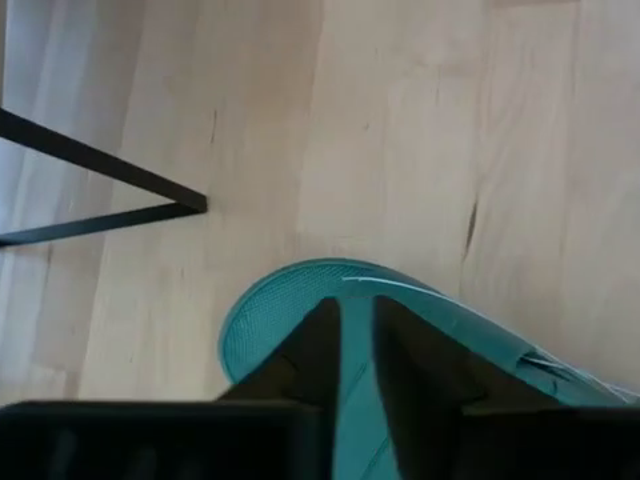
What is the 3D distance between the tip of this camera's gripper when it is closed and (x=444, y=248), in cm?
14.4

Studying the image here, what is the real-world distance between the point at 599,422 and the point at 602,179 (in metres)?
0.230

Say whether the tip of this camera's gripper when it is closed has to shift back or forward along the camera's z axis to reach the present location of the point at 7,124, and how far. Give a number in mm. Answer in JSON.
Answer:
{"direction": "forward", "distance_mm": 44}

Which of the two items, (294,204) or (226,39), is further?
(226,39)

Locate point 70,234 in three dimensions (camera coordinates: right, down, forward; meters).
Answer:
(-0.181, -0.004, 0.306)

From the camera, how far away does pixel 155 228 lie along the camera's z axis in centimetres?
28.9

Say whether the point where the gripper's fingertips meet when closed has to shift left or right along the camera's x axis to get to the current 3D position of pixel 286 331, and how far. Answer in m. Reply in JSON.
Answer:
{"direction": "left", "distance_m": 0.025}

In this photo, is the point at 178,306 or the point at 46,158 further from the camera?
the point at 46,158

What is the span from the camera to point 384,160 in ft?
0.841

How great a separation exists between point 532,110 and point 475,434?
9.29 inches

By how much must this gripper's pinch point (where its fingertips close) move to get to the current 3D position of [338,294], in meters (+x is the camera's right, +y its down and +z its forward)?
(0.003, 0.008, 0.118)

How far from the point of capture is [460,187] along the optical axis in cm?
24.2

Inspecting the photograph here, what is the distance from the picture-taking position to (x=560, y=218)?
0.227 m

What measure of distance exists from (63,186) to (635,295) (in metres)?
0.367

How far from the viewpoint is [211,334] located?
10.45 inches

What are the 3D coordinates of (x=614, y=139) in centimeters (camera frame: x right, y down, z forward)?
(15.2, -5.2, 22.7)

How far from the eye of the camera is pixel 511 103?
0.798 ft

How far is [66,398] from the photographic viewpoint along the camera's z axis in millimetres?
284

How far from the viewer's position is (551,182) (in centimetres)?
23.1

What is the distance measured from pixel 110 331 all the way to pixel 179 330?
0.176 ft

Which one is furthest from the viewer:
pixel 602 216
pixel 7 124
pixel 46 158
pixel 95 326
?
pixel 46 158

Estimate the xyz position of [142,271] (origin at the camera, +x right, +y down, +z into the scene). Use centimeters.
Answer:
(-12.0, 2.1, 28.6)

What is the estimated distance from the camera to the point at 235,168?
0.280 metres

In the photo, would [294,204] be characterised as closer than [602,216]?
No

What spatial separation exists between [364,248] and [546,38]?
0.155 metres

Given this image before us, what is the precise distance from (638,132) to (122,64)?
336 mm

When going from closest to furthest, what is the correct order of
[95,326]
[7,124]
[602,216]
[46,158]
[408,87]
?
1. [7,124]
2. [602,216]
3. [408,87]
4. [95,326]
5. [46,158]
